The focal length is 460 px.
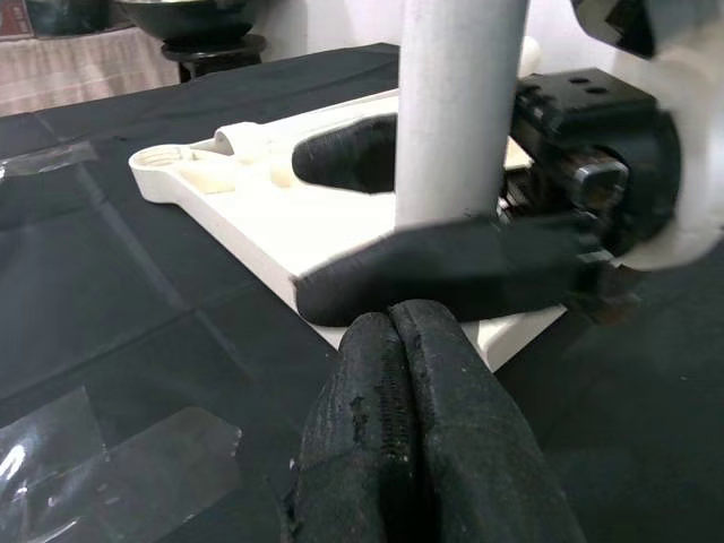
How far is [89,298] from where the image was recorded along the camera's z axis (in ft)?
1.03

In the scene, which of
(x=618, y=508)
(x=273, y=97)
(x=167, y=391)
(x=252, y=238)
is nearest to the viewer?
(x=618, y=508)

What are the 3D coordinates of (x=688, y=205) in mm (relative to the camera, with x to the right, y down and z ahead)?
(89, -19, 128)

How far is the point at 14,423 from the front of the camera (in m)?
0.23

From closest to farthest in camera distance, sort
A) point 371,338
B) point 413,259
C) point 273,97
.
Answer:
point 371,338 → point 413,259 → point 273,97

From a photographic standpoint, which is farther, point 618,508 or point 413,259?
point 618,508

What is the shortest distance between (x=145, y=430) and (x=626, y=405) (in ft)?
0.84

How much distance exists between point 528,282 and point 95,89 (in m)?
1.43

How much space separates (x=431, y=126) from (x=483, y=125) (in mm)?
14

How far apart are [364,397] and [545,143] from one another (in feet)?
0.33

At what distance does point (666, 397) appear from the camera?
257 millimetres

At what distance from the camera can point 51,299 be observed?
1.027 ft

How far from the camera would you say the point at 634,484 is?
216 millimetres

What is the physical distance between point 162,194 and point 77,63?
104.9cm

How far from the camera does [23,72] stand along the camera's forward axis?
1.11 m

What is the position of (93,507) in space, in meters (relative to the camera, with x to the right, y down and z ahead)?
(-0.121, 0.102, 0.202)

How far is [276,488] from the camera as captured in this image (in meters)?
0.21

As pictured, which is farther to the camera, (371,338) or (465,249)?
(465,249)

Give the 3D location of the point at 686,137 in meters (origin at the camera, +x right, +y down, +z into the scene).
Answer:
(0.086, -0.037, 0.125)

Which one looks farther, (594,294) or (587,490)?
(587,490)

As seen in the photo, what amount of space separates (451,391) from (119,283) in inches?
12.74

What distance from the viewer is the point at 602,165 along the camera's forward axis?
0.12 metres

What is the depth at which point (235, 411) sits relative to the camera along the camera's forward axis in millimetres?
243
